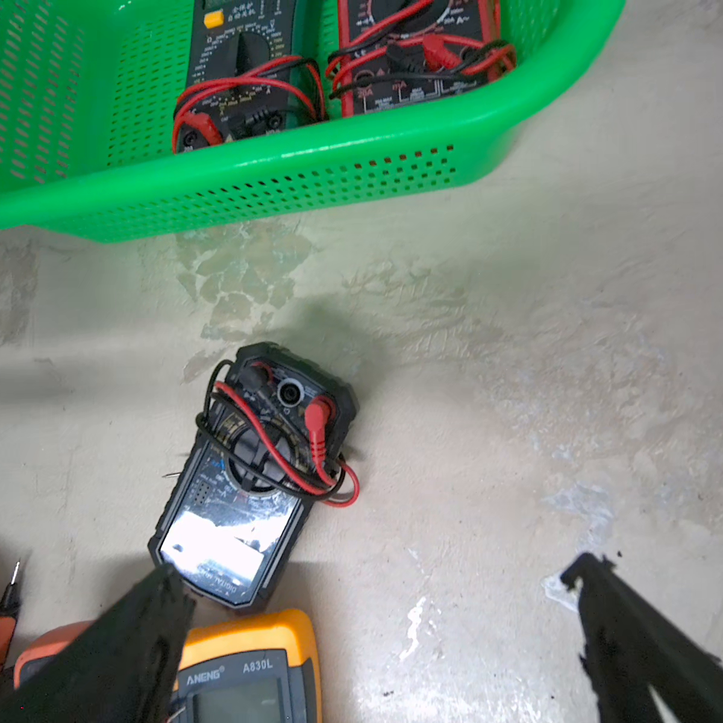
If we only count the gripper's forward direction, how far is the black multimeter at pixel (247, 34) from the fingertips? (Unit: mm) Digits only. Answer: 255
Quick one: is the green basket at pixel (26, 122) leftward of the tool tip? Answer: Yep
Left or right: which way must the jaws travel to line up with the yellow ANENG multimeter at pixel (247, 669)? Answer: left
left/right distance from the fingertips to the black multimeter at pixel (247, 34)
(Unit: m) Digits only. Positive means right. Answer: -0.087
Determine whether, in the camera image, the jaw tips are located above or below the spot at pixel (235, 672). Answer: Above
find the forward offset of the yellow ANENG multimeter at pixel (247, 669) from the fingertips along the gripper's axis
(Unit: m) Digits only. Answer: 0.047
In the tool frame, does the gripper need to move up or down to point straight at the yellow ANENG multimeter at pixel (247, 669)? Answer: down
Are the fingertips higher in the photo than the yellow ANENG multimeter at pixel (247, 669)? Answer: Yep
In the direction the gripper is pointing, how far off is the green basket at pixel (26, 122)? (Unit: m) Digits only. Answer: 0.261
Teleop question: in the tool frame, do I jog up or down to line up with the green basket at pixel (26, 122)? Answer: up
